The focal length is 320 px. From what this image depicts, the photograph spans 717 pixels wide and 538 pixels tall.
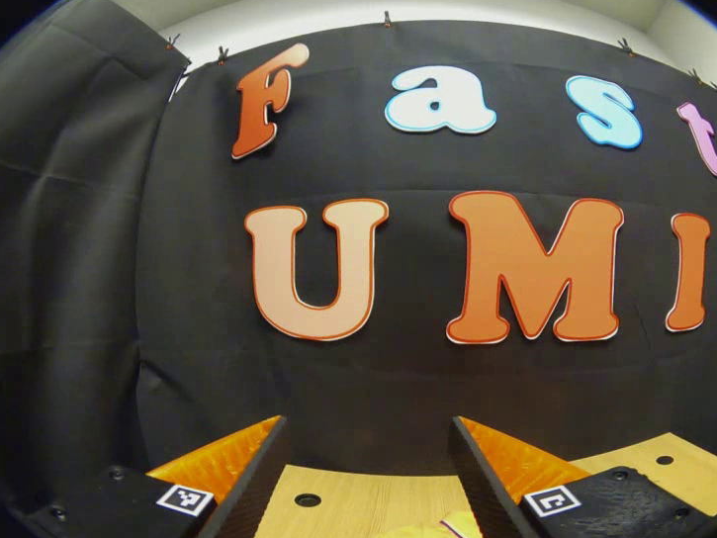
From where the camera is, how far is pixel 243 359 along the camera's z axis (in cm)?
66.8

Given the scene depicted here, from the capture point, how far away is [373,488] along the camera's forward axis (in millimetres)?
530

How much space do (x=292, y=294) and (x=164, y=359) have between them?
1.205 ft

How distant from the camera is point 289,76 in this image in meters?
0.678

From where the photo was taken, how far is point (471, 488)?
0.091 m

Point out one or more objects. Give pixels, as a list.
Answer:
- collar [460,528]

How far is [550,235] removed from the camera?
1.646 ft

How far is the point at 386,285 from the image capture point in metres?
0.595

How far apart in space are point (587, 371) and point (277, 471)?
0.632 m

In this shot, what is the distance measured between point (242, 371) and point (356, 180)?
0.542 m

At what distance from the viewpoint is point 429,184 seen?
57.7 cm

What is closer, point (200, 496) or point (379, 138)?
point (200, 496)

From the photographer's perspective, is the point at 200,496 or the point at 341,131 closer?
the point at 200,496

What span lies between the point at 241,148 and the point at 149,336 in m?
0.568

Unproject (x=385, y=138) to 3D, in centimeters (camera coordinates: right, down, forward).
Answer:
(5.3, -30.8, 60.6)

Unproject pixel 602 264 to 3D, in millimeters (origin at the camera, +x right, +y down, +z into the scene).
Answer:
(450, -18, 458)

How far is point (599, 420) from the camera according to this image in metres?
0.464

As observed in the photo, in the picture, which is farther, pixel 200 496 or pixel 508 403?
pixel 508 403
